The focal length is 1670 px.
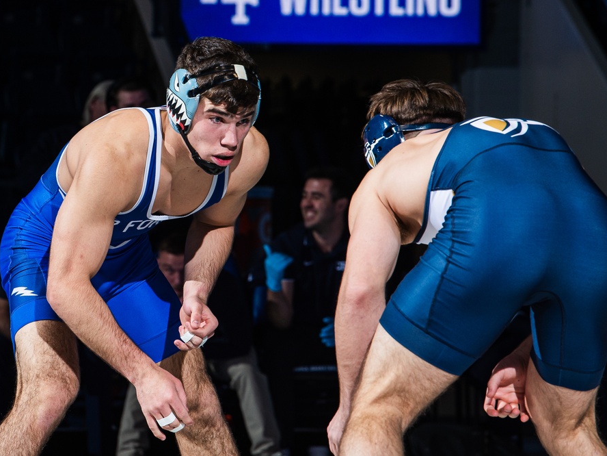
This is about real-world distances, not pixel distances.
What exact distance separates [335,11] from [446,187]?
28.3 feet

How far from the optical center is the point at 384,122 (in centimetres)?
519

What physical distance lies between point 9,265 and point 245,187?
85cm

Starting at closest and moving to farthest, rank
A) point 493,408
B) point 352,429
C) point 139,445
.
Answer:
1. point 352,429
2. point 493,408
3. point 139,445

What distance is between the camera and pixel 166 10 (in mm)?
15538

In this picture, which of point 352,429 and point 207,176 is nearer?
point 352,429

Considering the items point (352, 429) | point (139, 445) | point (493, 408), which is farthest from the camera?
point (139, 445)

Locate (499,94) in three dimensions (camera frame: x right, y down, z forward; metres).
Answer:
(1.69, -1.15, 14.39)

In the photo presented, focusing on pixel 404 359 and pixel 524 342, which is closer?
pixel 404 359

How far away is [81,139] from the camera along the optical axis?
16.6ft

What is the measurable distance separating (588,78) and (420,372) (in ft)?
26.9

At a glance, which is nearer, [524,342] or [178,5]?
[524,342]

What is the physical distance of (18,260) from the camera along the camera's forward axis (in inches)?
217

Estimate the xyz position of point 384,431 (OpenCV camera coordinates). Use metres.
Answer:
(0.20, 0.50, 4.10)

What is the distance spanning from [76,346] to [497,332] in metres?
1.87

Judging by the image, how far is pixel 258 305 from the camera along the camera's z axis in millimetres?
9217

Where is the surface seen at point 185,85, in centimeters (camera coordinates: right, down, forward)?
(-35, -43, 497)

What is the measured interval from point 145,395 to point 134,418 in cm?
350

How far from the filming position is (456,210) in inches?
169

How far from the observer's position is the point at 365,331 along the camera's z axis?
4.72 m

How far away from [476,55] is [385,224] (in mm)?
10182

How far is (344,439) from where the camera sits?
13.6 ft

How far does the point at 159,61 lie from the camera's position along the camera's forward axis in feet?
50.2
